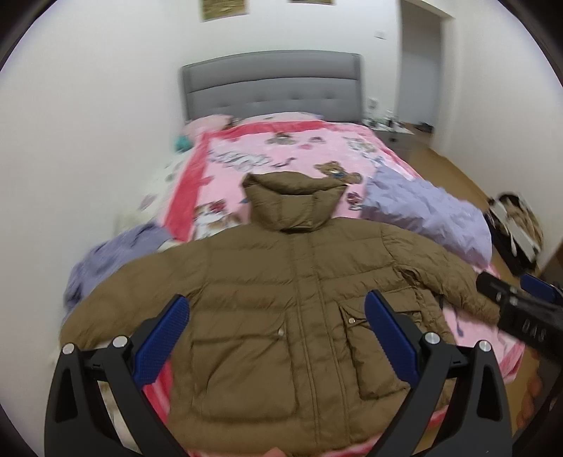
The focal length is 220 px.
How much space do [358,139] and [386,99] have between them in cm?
135.6

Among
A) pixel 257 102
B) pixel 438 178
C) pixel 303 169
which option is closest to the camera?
pixel 303 169

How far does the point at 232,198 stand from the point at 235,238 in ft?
0.945

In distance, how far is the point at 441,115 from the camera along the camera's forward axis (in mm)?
2466

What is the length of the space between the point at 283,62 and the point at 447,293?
6.947ft

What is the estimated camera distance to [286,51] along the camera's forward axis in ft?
4.791

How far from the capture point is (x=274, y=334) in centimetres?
43.7

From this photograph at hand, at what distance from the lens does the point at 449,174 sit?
2.318 metres

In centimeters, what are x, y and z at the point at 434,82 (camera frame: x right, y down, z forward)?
(315.6, -317.5, 269.4)

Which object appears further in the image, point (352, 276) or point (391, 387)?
point (352, 276)

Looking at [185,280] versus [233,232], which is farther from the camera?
[233,232]

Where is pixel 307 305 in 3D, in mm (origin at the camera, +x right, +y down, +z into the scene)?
(68, 162, 503)

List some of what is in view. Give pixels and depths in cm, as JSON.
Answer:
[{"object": "grey headboard", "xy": [271, 84], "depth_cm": 165.4}, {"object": "bed", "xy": [190, 196], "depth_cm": 93.1}, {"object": "brown jacket", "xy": [299, 316], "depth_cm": 48.0}, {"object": "lilac coat", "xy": [426, 218], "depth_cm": 64.5}]

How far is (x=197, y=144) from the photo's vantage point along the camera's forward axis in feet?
4.462

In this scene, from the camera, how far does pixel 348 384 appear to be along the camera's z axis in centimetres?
35.4

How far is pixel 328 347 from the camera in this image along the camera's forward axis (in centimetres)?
42.4

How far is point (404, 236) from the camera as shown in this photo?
0.631 metres

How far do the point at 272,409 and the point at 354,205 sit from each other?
739 mm
